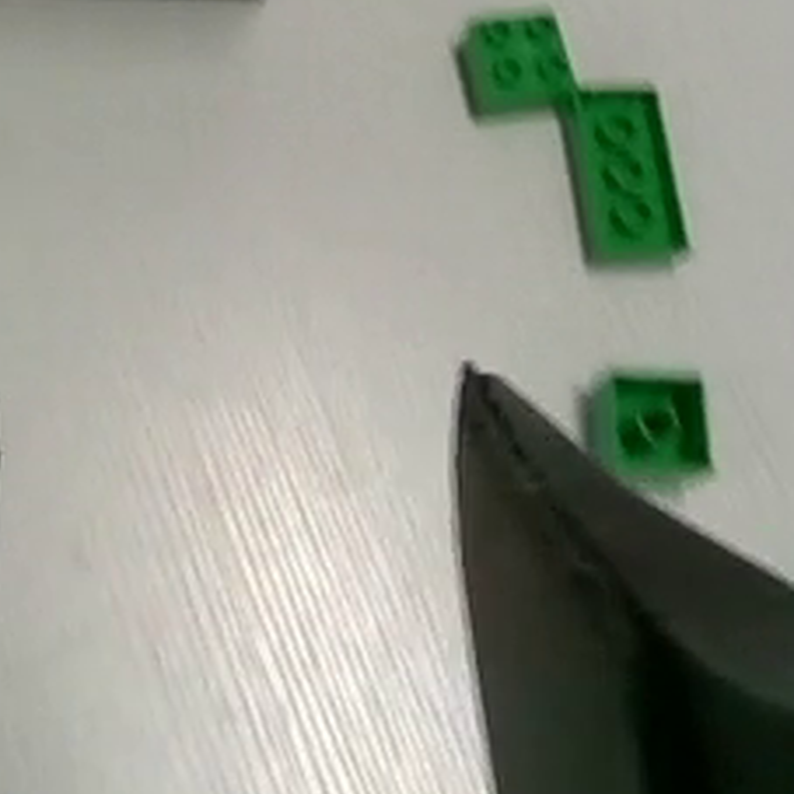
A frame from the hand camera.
(1) To pick up the green lego at <515, 71>, how wide is it across?
[A] 5 cm
[B] 3 cm
Solution: B
(2) What's the distance from my viewpoint to the green lego at <515, 71>?
[A] 47 cm
[B] 86 cm
Solution: A
